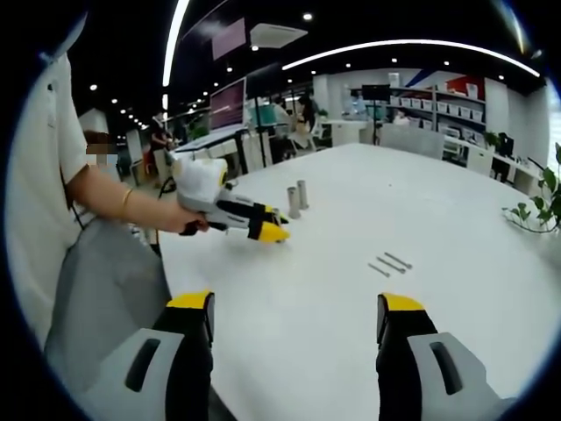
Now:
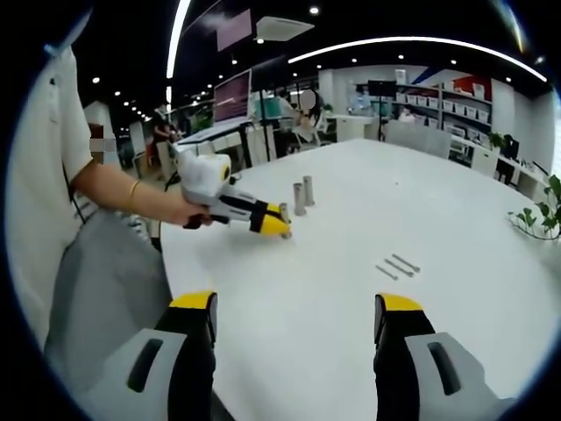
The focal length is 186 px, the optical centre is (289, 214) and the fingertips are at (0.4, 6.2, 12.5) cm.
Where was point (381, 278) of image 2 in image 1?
[373, 275]
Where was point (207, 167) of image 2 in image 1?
[204, 171]
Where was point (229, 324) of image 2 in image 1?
[227, 327]
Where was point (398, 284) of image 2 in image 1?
[390, 281]
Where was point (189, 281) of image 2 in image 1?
[188, 285]
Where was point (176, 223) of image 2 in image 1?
[172, 230]
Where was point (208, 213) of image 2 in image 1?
[205, 220]
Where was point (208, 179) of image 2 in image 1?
[205, 185]
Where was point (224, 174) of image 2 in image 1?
[222, 179]
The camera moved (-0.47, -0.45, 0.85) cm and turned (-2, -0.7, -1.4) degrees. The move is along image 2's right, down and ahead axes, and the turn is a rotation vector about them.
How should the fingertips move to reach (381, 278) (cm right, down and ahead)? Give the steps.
In image 1: (373, 275)
Lens distortion: too large to triangulate
Depth by eye ≈ 22.2 cm
Right of the camera ≈ 12.5 cm
Down from the camera ≈ 8.8 cm
Offset = (right, down, depth) − fingertips = (12.5, 8.8, 22.2) − (0.4, 6.2, 12.5) = (12.1, 2.6, 9.7) cm
Between the fingers? no
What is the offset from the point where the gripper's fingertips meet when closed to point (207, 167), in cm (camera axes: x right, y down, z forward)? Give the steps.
In image 1: (204, 171)
Lens distortion: small
With the camera's turn undone = (204, 171) rotated by (2, 0.7, 1.4) degrees = (207, 162)
Parallax in y = 162 − 167 = -5 px, too small to triangulate
Depth by eye ≈ 23.6 cm
Right of the camera ≈ -11.6 cm
Down from the camera ≈ -6.6 cm
Offset = (right, down, depth) − fingertips = (-11.6, -6.6, 23.6) − (0.4, 6.2, 12.5) = (-12.0, -12.8, 11.1) cm
Between the fingers? no
